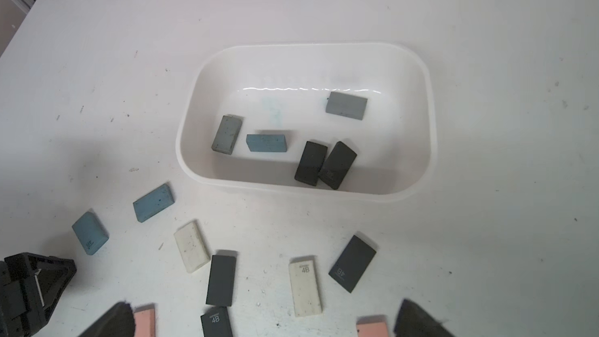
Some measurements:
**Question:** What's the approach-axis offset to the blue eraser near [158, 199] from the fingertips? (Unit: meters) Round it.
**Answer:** around 0.21 m

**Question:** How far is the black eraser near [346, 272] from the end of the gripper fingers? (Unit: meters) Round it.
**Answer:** around 0.19 m

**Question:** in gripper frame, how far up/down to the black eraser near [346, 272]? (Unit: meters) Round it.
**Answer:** down 0.12 m

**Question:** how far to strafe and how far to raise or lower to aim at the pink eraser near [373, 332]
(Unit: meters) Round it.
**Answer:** right 0.10 m, down 0.14 m

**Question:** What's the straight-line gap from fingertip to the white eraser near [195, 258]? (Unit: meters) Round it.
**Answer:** around 0.21 m

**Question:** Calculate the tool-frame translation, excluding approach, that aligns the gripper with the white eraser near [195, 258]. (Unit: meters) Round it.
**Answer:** left 0.07 m, down 0.13 m

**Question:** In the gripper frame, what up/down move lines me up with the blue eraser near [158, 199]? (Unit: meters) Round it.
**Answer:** down 0.10 m

